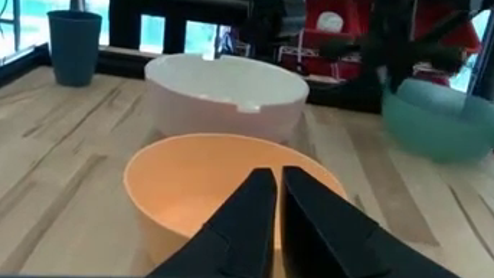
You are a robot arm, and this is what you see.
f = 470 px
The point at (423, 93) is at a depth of 69 centimeters.
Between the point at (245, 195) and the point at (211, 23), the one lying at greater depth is the point at (211, 23).
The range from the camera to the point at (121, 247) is 37 centimeters.
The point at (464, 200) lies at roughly 54 centimeters from the camera.
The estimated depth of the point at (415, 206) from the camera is 51 centimeters.
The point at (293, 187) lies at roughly 9 centimeters from the camera.
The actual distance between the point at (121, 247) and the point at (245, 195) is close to 31 centimeters.
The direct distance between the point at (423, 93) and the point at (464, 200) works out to 20 centimeters.
